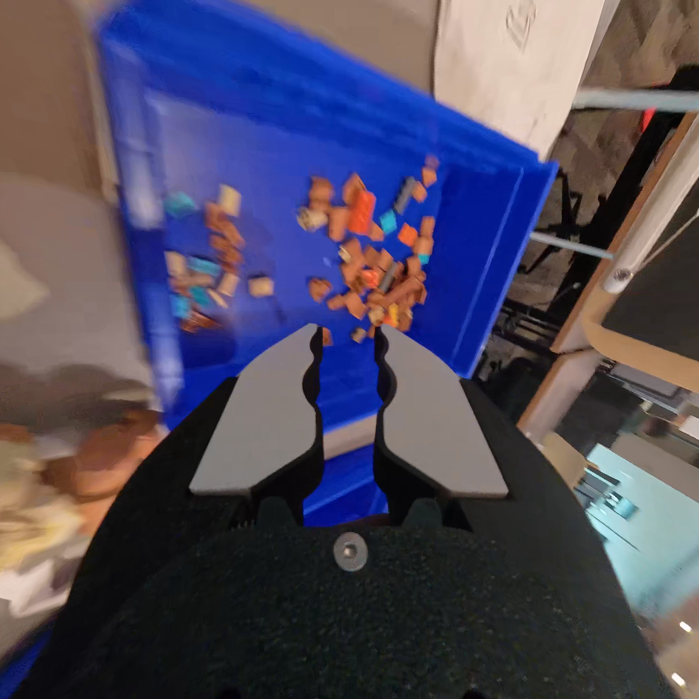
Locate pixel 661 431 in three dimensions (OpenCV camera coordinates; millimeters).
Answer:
(2840, 750, 2668)

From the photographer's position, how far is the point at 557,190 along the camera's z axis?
6.585 feet

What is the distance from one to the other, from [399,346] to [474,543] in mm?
69

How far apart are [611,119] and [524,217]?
2.74 metres

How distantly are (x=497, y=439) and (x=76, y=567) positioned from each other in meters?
0.52

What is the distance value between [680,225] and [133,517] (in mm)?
433

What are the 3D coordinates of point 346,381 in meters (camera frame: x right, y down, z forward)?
(-0.003, 0.031, 0.281)

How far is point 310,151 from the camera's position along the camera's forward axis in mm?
219

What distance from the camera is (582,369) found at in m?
1.61

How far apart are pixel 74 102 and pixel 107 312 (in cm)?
11.4

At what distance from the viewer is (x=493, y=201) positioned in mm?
277

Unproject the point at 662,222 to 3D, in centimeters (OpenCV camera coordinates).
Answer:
(28.7, -11.6, 26.9)

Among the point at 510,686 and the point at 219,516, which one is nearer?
the point at 510,686

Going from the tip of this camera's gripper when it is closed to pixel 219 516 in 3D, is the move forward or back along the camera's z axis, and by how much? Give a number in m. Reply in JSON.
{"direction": "back", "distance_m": 0.086}

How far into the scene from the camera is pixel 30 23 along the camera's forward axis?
13.1cm

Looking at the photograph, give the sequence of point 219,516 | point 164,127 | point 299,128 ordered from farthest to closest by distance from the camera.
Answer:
point 299,128, point 164,127, point 219,516

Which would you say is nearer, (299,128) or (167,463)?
(167,463)

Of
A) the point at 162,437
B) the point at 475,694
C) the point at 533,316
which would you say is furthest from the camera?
the point at 533,316

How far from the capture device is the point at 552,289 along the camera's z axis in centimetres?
280.2

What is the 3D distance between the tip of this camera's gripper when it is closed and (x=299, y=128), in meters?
0.16

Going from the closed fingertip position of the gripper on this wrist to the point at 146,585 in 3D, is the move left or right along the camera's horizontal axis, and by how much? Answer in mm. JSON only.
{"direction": "left", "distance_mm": 31}

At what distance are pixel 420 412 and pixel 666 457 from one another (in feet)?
20.76

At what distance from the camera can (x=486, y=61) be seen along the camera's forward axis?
0.817 ft

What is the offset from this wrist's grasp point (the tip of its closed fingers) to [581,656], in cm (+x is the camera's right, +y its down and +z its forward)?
(3.2, 5.1, -10.4)

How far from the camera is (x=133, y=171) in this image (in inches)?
5.33

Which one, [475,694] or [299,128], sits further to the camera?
[299,128]

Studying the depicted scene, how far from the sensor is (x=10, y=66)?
13.4 centimetres
